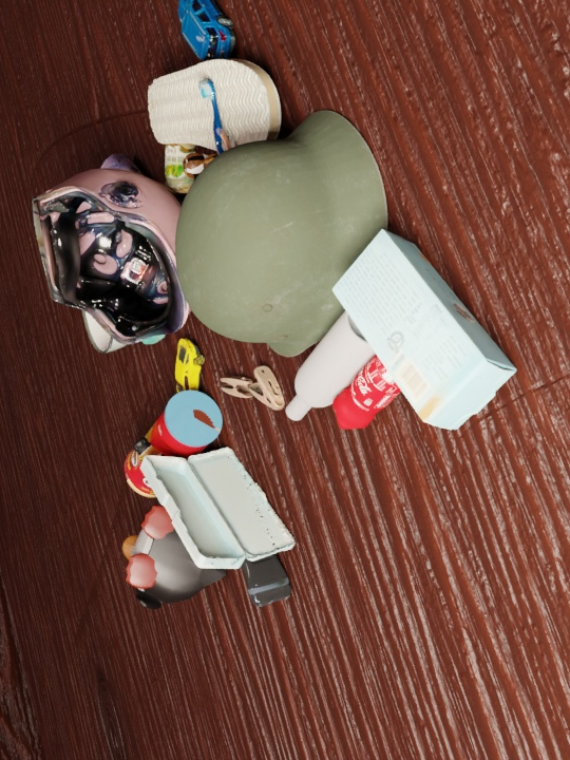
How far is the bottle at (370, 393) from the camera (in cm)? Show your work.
Opposite edges: (337, 423), (387, 374)
Actual size ≈ 6.8 cm
Size in the image = √((387 - 337)² + (423 - 374)²) = 70 px
Focal length ≈ 970 px
Depth = focal length · actual size / size in the image = 970 · 6.8 / 70 = 94.2 cm
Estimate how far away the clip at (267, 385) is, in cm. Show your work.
Opposite edges: (261, 365), (273, 410)
Actual size ≈ 5.5 cm
Size in the image = √((273 - 261)² + (410 - 365)²) = 47 px
Depth = focal length · actual size / size in the image = 970 · 5.5 / 47 = 113.5 cm
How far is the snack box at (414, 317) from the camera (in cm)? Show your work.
Opposite edges: (358, 256), (483, 409)
Actual size ≈ 16.9 cm
Size in the image = √((483 - 358)² + (409 - 256)²) = 198 px
Depth = focal length · actual size / size in the image = 970 · 16.9 / 198 = 82.8 cm
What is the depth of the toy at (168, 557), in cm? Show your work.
Opposite edges: (150, 509), (220, 579)
Actual size ≈ 14.9 cm
Size in the image = √((220 - 150)² + (579 - 509)²) = 99 px
Depth = focal length · actual size / size in the image = 970 · 14.9 / 99 = 146.0 cm
